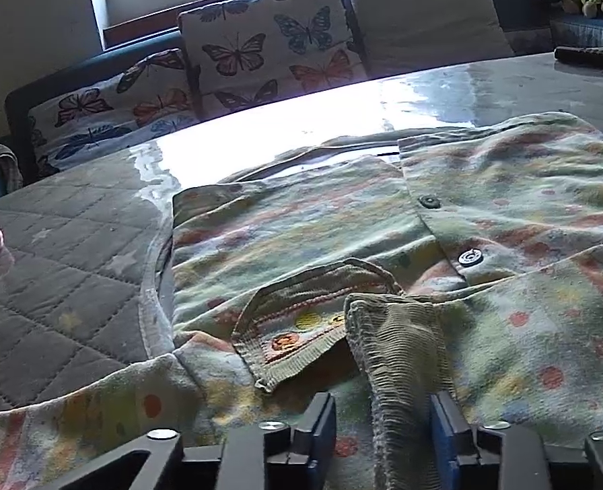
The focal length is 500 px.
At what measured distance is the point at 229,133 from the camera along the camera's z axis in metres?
0.514

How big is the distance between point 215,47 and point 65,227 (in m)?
1.426

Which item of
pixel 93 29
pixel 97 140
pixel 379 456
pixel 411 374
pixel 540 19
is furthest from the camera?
pixel 540 19

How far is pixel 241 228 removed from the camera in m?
0.328

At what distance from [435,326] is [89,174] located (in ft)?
1.480

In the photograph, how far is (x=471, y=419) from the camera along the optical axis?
153 millimetres

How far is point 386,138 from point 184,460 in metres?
0.365

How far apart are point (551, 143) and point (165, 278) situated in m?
0.297

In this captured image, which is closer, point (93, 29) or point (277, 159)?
point (277, 159)

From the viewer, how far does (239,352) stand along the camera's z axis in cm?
22.0

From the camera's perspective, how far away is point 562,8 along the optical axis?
1.824 meters

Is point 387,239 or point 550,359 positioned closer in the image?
point 550,359

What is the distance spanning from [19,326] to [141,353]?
114 mm

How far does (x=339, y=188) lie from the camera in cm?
35.0

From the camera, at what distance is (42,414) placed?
20.1 cm

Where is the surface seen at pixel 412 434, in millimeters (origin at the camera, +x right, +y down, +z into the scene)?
(33, 58, 144)

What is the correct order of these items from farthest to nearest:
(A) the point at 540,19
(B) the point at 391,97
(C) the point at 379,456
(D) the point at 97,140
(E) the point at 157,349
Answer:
(A) the point at 540,19 → (D) the point at 97,140 → (B) the point at 391,97 → (E) the point at 157,349 → (C) the point at 379,456

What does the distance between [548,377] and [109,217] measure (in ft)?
1.155

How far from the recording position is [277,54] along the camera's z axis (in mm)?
1673

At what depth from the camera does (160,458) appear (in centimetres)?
8.5

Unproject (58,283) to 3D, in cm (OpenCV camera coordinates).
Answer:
(-17.0, 2.3, 31.9)

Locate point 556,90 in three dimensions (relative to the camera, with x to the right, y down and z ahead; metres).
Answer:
(0.271, -0.175, 0.477)

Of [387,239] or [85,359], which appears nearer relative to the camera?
[85,359]
